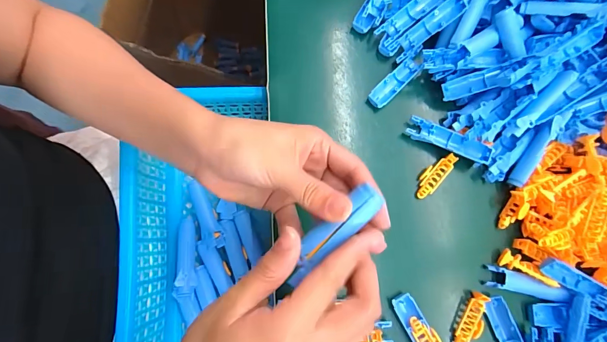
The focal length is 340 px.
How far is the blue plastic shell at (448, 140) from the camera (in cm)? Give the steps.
Opposite edges: (406, 128), (489, 161)
True size ≈ 8.3 cm
Size in the image = sqrt((489 - 406)^2 + (161 - 128)^2) = 89 px
Depth = focal length * true size / size in the image = 340 * 8.3 / 89 = 31.7 cm
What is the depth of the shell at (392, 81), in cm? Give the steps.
Opposite edges: (371, 104), (417, 60)
True size ≈ 6.1 cm
Size in the image = sqrt((417 - 371)^2 + (104 - 60)^2) = 64 px
Depth = focal length * true size / size in the image = 340 * 6.1 / 64 = 32.4 cm
